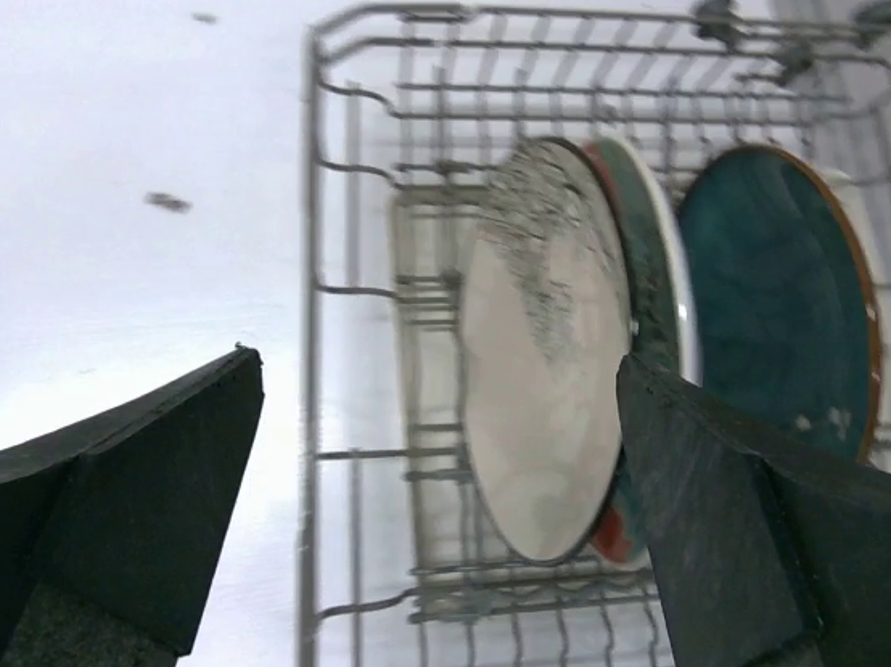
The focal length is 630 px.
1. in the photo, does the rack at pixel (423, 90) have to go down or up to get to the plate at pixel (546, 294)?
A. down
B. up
A. down
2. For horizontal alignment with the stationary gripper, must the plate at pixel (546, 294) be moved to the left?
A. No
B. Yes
B. Yes
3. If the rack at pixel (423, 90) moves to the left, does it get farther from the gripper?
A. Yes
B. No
A. Yes
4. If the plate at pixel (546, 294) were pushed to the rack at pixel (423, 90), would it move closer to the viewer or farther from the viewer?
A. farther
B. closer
A. farther
